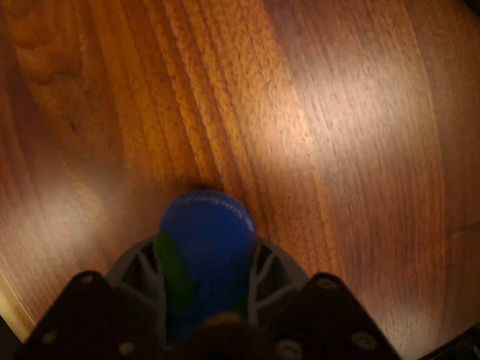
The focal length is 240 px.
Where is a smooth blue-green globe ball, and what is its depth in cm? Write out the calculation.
Position in the image: (206, 233)
Edges: (160, 270), (254, 259)
Apparent span = √((254 - 160)² + (270 - 259)²) = 95 px
Real span ≈ 3.7 cm
Depth = focal length × real span / apparent span = 240 × 3.7 / 95 = 9.3 cm
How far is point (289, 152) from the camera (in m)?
0.12
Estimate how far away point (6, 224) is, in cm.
14.3
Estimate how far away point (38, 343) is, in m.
0.05
